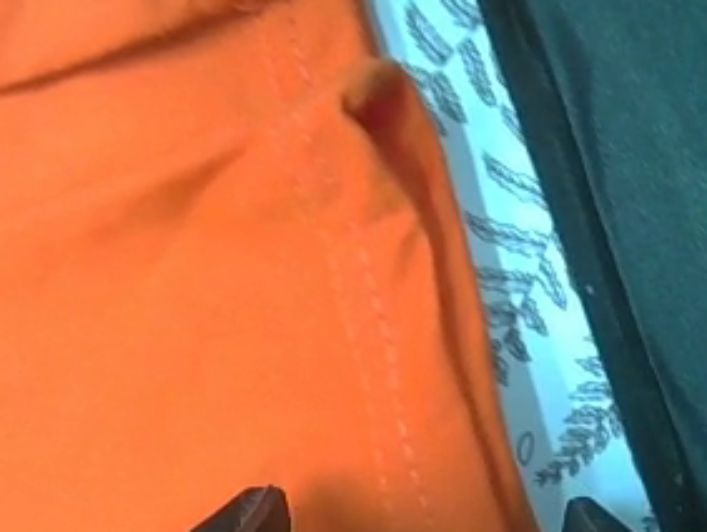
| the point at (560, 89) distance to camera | 6 inches |
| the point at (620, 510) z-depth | 6 inches |
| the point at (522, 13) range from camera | 6 inches |
